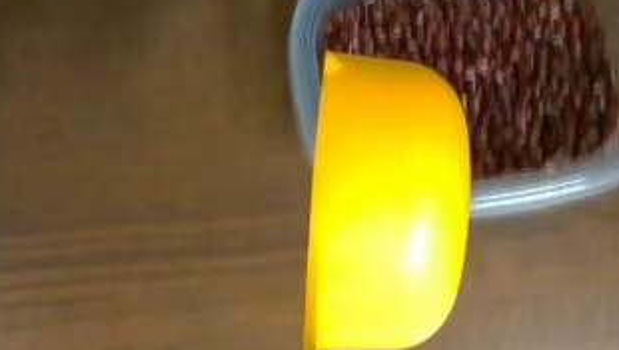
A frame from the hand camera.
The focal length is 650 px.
Check whether the distance from the camera to the spot at (210, 93) is below 6 inches. True or false?
=> False
Check whether the distance from the camera to the spot at (54, 255) is below 10 inches. True or false?
=> False
Check whether the distance from the camera to the spot at (384, 217) is below 8 inches. True or false?
=> True
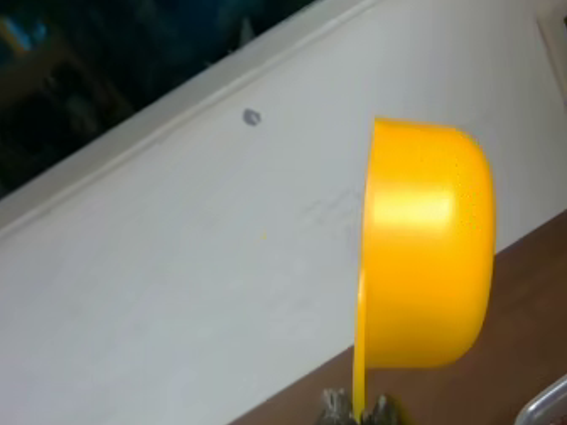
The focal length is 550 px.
Check whether the distance from the camera to the spot at (348, 285) is below 20 inches. True or false?
=> False
Check whether the distance from the camera to the spot at (154, 420) is below 10 inches. True or false?
=> False
Check whether the distance from the camera to the spot at (260, 135) is below 50 inches. True or false?
=> True
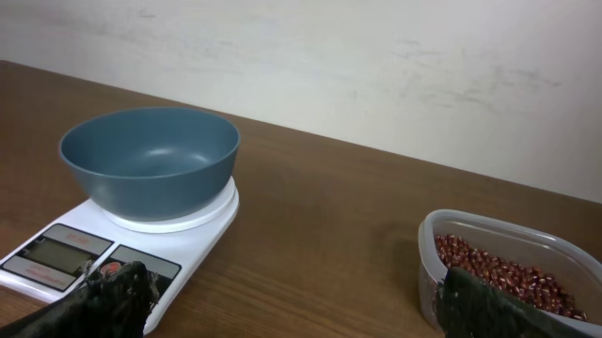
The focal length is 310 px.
Check whether the distance from the camera to the spot at (341, 98) is below 60 inches. True or false?
=> True
Check whether the distance from the camera to the spot at (578, 286) is below 8 inches. True or false?
=> False
Check whether the distance from the camera to the spot at (419, 245) is below 30 inches. True or false?
=> True
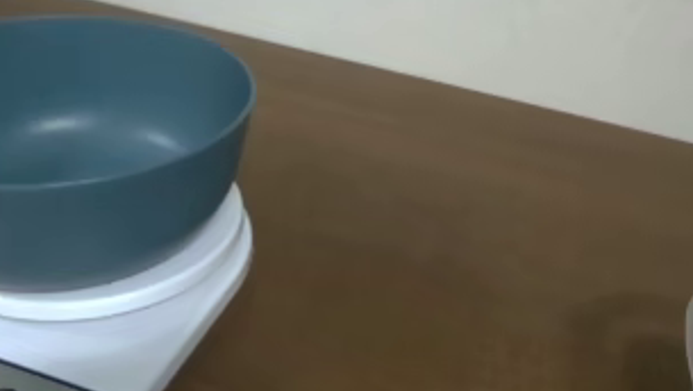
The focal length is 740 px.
Check whether the distance from the camera to the spot at (121, 326) is below 8 inches. True or false?
=> False
Check whether the distance from the camera to the spot at (569, 35) is below 16 inches. True or false?
=> False
Check whether the distance from the camera to the spot at (596, 242) is below 30 inches. True or false?
=> True
